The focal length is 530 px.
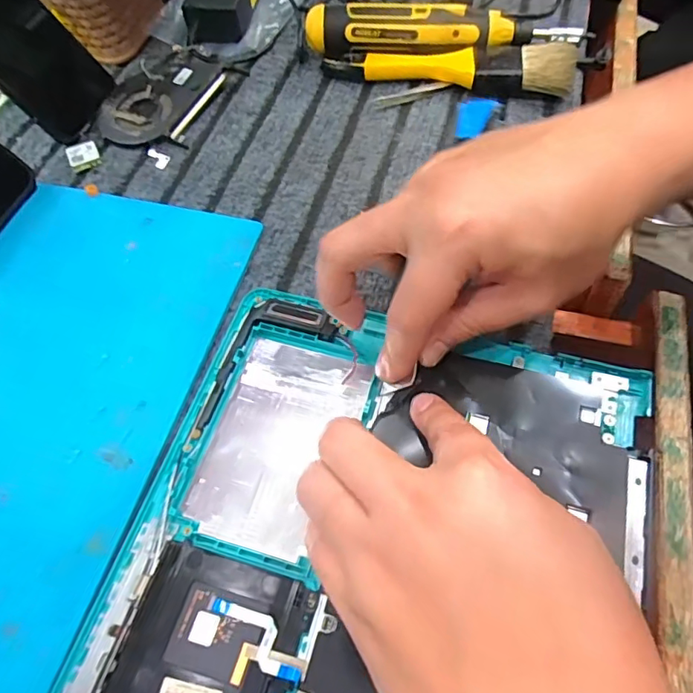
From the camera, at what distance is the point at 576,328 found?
328mm

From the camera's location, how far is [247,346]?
0.299 meters

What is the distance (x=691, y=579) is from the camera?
241mm

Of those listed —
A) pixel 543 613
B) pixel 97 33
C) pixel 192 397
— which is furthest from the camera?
pixel 97 33

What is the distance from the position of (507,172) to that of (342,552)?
6.45 inches

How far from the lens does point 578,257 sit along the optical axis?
221 mm

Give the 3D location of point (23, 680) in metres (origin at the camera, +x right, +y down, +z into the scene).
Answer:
(-0.136, 0.141, 0.232)

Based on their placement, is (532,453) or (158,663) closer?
(158,663)

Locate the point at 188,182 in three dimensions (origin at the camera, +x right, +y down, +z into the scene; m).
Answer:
(-0.112, -0.117, 0.375)

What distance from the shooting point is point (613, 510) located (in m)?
0.245

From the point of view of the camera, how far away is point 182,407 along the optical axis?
0.292 meters

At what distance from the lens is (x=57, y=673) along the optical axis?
0.232m

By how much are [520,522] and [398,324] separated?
4.08 inches

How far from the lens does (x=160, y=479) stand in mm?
270

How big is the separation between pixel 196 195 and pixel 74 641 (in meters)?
0.267

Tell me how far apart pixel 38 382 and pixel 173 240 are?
11.6 cm

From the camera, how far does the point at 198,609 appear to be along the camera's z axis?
0.241m

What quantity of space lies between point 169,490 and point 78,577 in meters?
0.053

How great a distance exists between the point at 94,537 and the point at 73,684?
5.9 cm

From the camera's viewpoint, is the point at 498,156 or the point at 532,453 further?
the point at 532,453

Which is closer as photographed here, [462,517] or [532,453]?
[462,517]

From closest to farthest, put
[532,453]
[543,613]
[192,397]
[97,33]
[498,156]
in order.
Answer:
[543,613]
[498,156]
[532,453]
[192,397]
[97,33]

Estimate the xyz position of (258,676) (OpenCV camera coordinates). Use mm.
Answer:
(-37, 138, 227)
